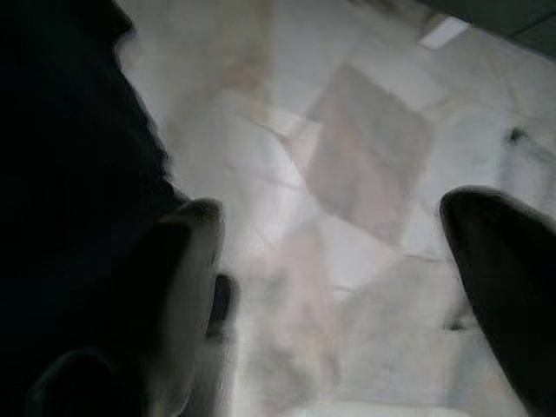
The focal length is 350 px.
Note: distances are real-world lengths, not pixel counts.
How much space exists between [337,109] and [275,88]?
0.408 ft

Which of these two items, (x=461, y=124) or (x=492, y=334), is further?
(x=461, y=124)

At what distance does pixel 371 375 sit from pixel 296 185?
16.07 inches

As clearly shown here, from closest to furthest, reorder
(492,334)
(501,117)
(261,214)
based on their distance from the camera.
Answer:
(492,334)
(261,214)
(501,117)

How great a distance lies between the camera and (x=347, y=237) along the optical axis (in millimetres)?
667

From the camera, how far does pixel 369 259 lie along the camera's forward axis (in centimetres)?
67.6

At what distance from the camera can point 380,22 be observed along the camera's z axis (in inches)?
29.58

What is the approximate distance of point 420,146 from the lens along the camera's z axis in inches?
28.90

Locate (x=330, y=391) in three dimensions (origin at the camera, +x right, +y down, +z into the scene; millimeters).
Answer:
(103, 366, 684)

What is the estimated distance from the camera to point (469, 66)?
0.784 metres

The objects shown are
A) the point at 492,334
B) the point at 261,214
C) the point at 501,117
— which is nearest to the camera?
the point at 492,334

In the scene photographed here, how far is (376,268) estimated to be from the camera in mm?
679

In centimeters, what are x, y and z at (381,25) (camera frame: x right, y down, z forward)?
(22.3, -38.4, 75.1)

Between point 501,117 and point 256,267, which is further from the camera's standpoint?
point 501,117

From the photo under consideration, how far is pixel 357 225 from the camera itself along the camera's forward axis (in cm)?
67.1

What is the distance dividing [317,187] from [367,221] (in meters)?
0.119

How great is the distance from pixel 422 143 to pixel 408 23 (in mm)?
270

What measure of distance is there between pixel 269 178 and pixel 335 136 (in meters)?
0.150

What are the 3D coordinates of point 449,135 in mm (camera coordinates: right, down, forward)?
(375, -151, 765)

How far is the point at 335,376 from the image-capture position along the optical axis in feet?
2.240

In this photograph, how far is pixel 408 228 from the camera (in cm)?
69.3

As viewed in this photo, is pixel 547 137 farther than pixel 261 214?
Yes

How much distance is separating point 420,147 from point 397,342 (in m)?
0.402
